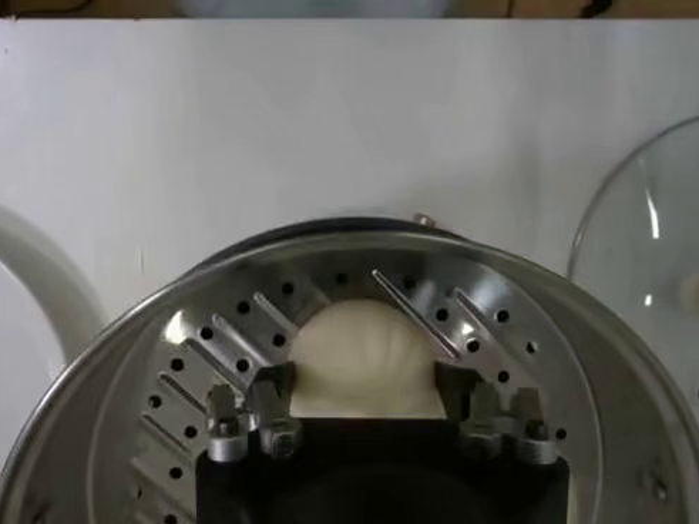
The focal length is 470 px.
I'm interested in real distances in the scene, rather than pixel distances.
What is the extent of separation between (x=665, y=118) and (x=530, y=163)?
122 millimetres

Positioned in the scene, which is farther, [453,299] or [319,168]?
[319,168]

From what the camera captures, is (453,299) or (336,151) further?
(336,151)

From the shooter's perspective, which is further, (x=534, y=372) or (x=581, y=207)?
(x=581, y=207)

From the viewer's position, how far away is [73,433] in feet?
0.646

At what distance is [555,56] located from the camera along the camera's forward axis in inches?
14.85

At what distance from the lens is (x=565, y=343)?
0.248 meters

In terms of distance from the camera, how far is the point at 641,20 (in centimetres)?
37.9

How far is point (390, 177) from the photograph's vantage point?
0.378 m

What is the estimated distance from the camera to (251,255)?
197mm

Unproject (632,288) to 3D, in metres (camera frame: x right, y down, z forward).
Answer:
(0.245, 0.023, 0.403)

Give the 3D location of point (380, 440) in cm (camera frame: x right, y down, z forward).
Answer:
(1.0, 5.8, 15.2)

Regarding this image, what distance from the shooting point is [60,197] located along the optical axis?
1.178 ft

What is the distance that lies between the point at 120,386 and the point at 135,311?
0.080 m

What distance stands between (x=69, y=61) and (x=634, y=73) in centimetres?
44.8

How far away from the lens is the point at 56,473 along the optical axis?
19.3 centimetres

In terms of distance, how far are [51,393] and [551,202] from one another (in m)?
0.370
